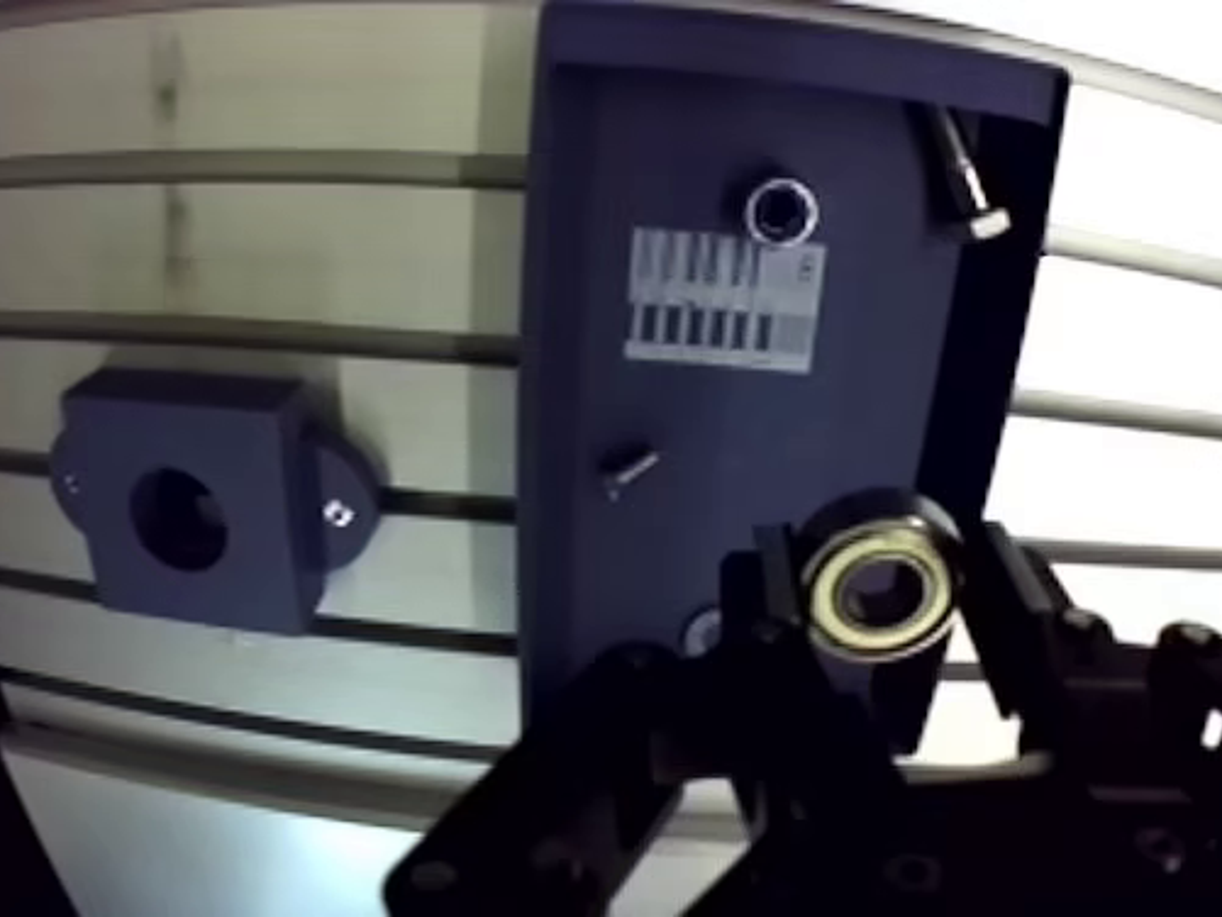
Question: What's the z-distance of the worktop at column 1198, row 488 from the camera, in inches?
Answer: 11.2in

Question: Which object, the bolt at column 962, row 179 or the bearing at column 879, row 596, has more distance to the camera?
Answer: the bolt

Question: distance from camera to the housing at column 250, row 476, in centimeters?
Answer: 23.9cm

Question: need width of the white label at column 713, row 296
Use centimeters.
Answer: 3.6cm

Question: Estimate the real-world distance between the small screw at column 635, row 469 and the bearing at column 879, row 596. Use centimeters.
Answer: 9.7cm

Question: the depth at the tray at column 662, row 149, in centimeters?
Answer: 22.7cm

